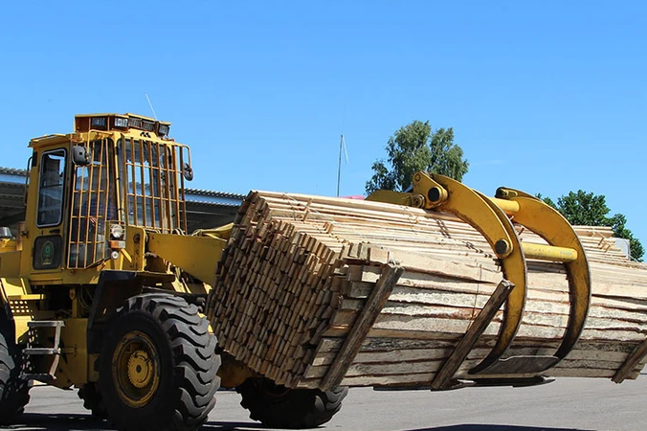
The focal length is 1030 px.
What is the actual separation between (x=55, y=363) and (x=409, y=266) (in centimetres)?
593

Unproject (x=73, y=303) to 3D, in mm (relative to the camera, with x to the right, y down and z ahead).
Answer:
(-3155, 1104, 13050)

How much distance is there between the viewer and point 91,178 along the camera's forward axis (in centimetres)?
1293

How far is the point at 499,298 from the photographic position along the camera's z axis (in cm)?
893

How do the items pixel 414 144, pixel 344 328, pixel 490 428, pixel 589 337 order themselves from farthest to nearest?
pixel 414 144
pixel 490 428
pixel 589 337
pixel 344 328

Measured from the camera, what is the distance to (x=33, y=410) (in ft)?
52.8

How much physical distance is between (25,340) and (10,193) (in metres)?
13.6

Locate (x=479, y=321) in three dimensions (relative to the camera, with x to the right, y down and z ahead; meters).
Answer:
(1.37, 0.93, 9.03)

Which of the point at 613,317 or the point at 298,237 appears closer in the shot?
the point at 298,237

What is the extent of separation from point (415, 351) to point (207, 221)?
2308 centimetres

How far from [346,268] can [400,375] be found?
1.55 m

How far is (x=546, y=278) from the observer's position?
991 centimetres

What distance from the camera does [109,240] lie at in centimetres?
1234

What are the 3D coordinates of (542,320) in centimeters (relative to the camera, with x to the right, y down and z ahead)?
(206, 98, 968)

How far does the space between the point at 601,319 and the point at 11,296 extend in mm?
7279

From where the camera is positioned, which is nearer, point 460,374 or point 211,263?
point 460,374

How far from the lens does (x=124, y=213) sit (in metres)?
12.9

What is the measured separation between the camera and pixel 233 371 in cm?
1144

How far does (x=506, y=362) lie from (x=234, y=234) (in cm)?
286

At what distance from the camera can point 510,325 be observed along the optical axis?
9373 mm

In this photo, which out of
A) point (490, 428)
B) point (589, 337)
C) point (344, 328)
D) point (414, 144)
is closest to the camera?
point (344, 328)

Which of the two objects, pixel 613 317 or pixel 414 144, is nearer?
pixel 613 317

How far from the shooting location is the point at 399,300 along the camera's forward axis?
8.30m
